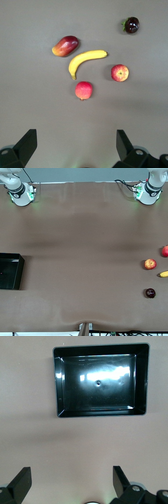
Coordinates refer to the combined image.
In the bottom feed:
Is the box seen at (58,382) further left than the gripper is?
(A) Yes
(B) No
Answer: A
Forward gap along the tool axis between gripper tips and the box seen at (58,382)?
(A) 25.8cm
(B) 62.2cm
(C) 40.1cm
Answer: C
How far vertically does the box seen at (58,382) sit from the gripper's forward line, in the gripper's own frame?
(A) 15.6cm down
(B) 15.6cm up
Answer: B
